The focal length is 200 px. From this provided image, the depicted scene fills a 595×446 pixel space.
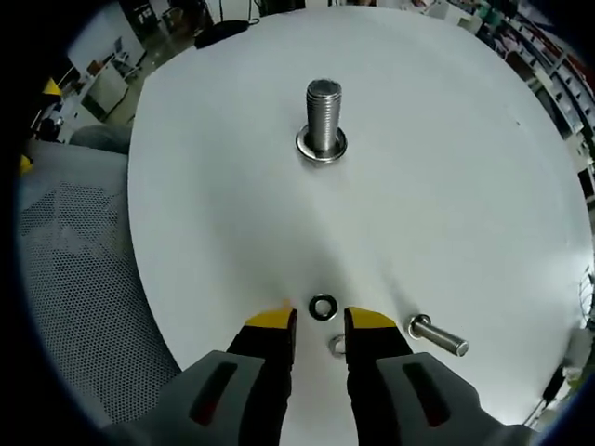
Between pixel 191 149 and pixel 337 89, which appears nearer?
pixel 337 89

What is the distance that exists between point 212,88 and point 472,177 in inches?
12.25

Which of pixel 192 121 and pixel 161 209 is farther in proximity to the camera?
pixel 192 121

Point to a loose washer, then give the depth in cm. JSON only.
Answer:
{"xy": [323, 307], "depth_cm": 12.5}

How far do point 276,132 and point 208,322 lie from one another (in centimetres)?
16.8

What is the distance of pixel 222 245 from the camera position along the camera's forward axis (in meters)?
0.14

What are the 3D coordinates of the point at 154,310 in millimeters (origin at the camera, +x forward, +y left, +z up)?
(125, 144, -81)

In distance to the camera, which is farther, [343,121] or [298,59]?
[298,59]

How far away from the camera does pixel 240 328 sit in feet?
0.40

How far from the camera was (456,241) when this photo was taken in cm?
13.2

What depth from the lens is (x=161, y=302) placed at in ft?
0.41

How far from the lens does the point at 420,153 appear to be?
15.0cm

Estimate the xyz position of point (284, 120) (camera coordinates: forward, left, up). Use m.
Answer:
(0.159, 0.024, 0.093)

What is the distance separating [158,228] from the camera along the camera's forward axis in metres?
0.14

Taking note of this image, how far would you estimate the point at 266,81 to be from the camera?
175 mm

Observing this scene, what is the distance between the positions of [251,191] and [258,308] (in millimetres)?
86

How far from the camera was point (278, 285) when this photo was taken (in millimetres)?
129

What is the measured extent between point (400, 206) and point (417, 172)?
38mm
